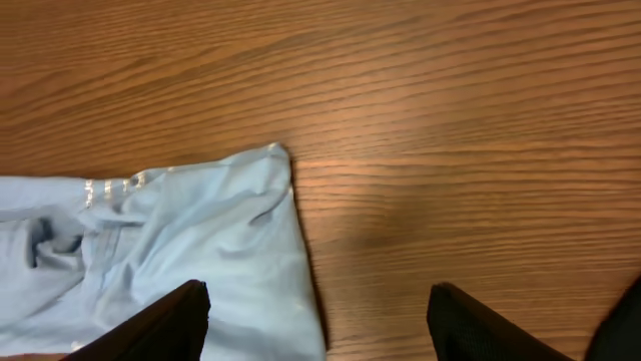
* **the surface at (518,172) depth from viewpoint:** 277 millimeters
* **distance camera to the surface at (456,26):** 282 millimeters
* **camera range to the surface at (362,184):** 296 millimeters
